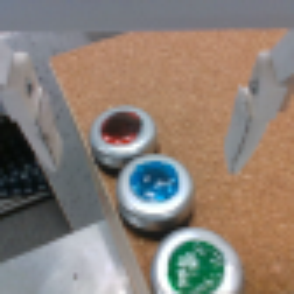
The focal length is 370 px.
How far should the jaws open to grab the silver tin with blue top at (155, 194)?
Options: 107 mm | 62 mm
62 mm
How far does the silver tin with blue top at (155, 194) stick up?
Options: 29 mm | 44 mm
44 mm
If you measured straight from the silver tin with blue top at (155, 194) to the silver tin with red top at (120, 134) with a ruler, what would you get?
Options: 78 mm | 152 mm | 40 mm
78 mm
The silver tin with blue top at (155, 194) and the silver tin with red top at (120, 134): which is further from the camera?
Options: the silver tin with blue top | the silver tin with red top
the silver tin with red top
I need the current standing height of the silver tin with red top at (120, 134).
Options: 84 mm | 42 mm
42 mm
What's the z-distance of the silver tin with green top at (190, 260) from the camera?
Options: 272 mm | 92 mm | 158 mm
272 mm
